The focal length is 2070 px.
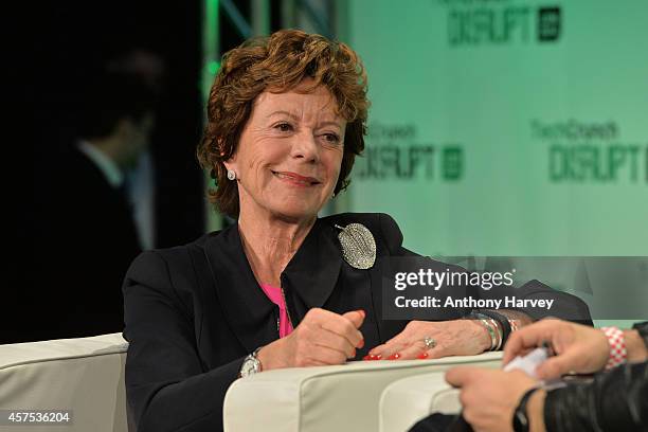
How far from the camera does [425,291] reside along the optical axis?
450 cm

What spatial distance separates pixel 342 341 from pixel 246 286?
1005mm

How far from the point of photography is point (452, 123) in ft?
35.2

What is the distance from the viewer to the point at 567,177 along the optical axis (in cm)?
1032

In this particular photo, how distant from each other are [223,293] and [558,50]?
20.8 feet

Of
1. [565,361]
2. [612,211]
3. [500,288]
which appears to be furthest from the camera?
[612,211]

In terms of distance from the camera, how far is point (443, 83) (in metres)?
10.7

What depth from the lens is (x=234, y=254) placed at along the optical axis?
4449mm

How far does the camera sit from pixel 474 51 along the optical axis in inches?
418

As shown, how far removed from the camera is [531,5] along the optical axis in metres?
10.4

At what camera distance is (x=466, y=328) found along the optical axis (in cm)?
389

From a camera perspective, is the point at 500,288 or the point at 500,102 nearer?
the point at 500,288

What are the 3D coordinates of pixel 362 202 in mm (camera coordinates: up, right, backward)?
(71, 207, -11039)

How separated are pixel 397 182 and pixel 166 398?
7.38m

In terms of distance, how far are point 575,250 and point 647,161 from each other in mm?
578

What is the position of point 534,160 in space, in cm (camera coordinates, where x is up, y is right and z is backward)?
(28, 106, -1042)

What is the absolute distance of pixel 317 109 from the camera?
452 cm

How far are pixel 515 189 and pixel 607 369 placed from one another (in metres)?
7.68

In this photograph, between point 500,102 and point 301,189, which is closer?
point 301,189

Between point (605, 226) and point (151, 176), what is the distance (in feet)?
7.63

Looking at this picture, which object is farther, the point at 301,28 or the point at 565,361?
the point at 301,28

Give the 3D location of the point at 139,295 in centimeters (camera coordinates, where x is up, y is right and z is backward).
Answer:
(-16, -37, -417)

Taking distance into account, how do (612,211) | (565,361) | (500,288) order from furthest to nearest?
1. (612,211)
2. (500,288)
3. (565,361)
